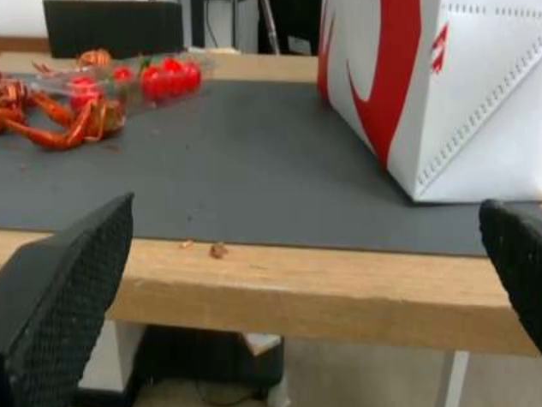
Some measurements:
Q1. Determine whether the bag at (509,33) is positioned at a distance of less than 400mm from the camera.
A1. yes

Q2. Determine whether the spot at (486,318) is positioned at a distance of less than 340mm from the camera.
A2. yes

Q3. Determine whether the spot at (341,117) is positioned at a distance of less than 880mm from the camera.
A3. yes

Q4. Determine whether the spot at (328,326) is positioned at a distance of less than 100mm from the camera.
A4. no

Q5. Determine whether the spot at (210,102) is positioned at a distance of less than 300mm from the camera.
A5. no

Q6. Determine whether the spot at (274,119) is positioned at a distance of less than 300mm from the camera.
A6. no

